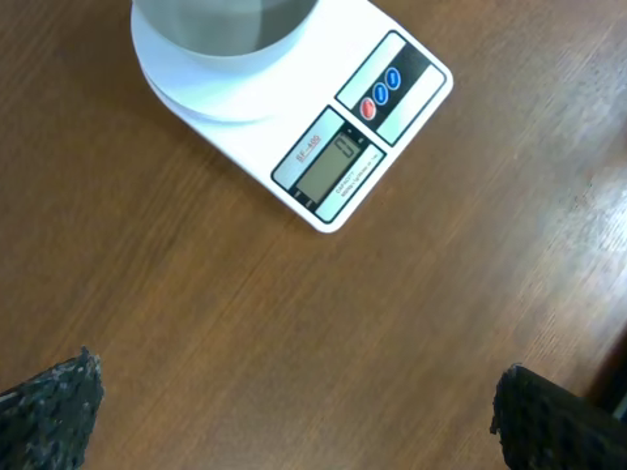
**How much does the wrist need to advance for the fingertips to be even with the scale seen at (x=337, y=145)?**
around 23.2 centimeters

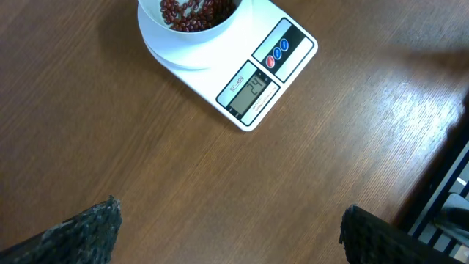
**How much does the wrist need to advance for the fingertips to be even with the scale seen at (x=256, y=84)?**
around 23.1 centimeters

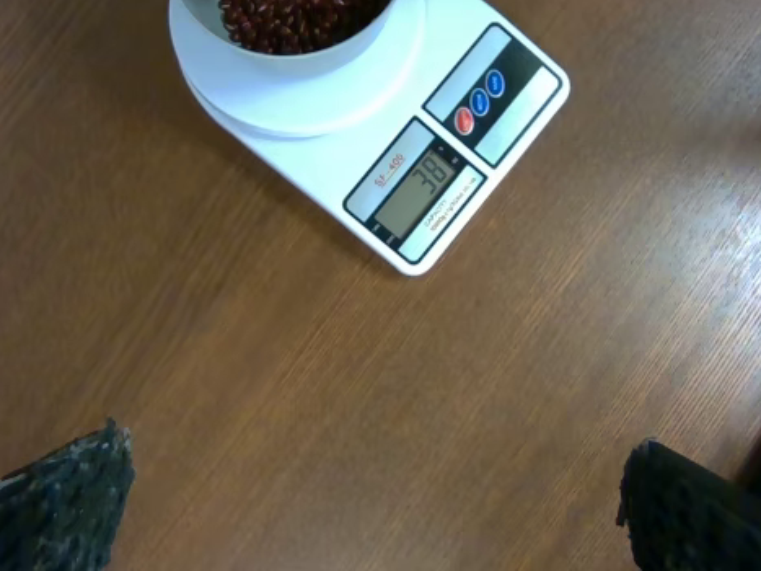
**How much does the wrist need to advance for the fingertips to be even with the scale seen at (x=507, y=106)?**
around 25.1 centimeters

